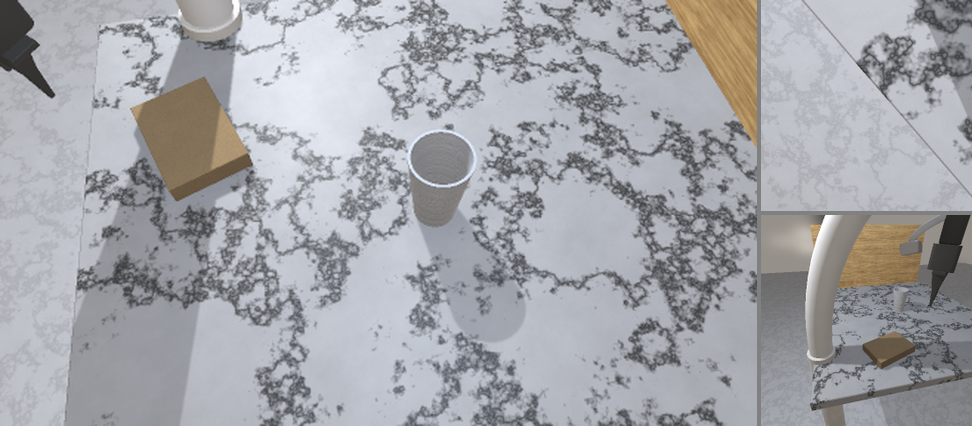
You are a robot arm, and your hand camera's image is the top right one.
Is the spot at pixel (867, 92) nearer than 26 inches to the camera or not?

no

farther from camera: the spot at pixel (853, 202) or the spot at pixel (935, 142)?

The spot at pixel (853, 202) is deeper.

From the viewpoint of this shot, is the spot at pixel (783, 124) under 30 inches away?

no

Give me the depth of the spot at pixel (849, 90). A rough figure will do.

It's about 45 inches away.

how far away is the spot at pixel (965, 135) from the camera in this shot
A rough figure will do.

Its depth is about 13 inches.

